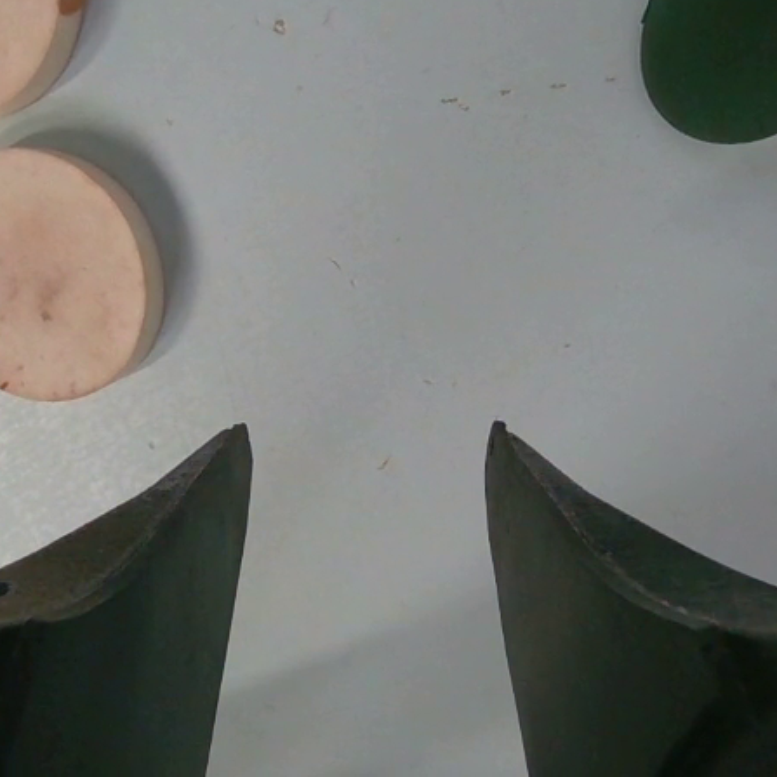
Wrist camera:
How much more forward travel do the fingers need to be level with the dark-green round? ~10.2 cm
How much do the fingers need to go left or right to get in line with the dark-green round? 9.6 cm right
